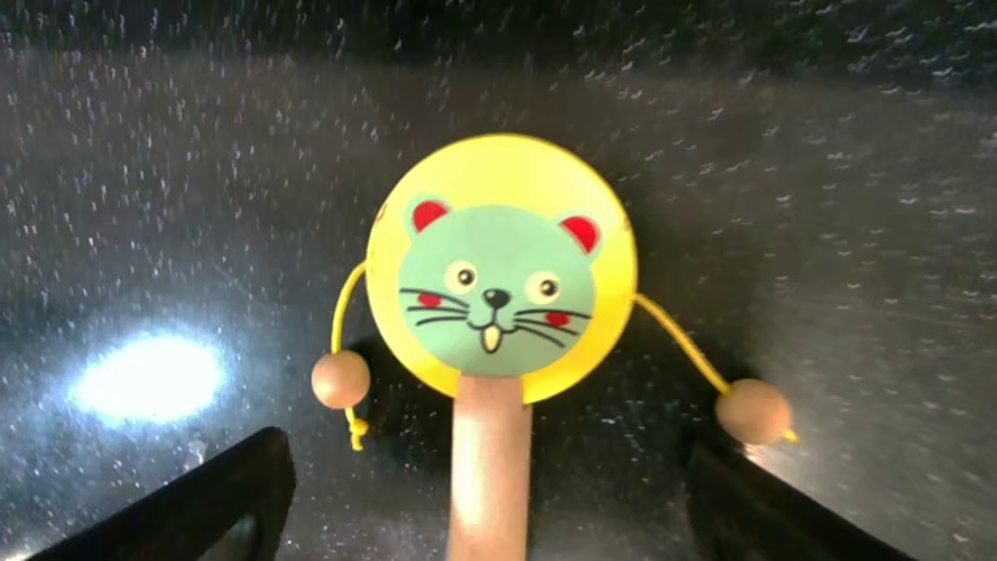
The distance from the camera to the rattle drum near 502,296 is 9 cm.
For the TCP to aim directly at the rattle drum near 502,296, the required in-plane correction is 0 cm to the right and 3 cm up.
